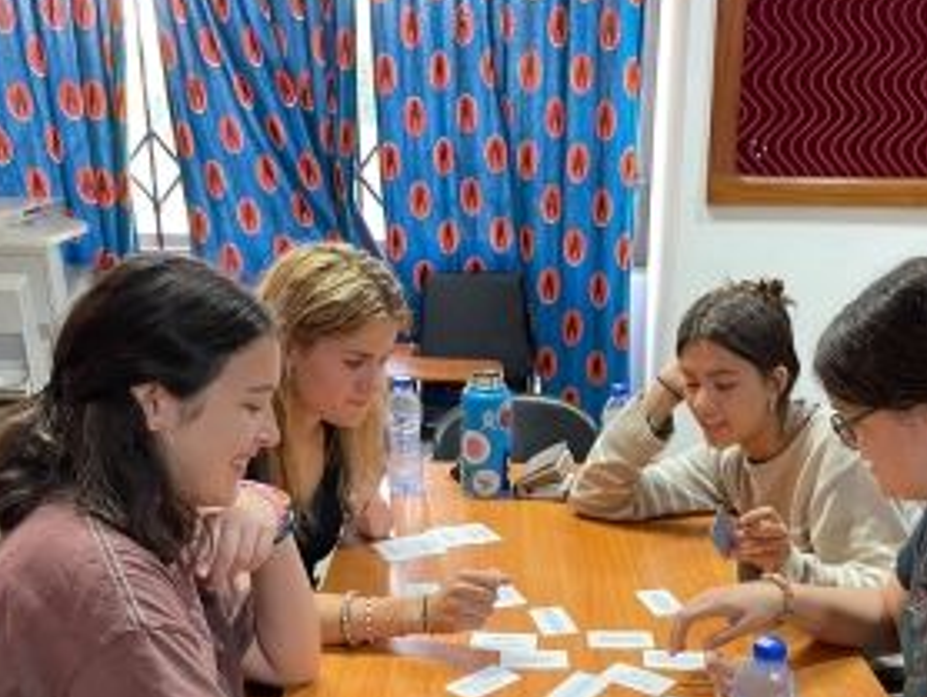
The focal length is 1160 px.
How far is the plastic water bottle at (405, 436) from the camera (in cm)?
225.4
